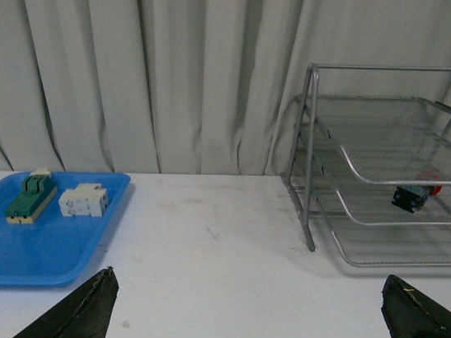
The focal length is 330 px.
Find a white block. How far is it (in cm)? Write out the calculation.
Pixel: (83, 200)
Endpoints: (58, 200), (108, 200)
Size in pixels = 108 − 58 = 50 px
Real size ≈ 8.5 cm
Depth = focal length × real size ÷ size in pixels = 330 × 8.5 ÷ 50 = 56.1 cm
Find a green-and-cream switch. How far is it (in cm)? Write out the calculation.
Pixel: (30, 198)
Endpoints: (12, 223), (50, 173)
Size in pixels = √((50 − 12)² + (223 − 173)²) = 63 px
Real size ≈ 11.9 cm
Depth = focal length × real size ÷ size in pixels = 330 × 11.9 ÷ 63 = 62.3 cm
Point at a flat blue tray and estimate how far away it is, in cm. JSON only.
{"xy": [1, 251], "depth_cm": 51.4}
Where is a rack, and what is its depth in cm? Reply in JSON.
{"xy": [307, 157], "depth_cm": 53.2}
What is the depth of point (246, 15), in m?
0.567
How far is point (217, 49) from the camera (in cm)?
58.4
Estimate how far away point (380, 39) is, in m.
0.582
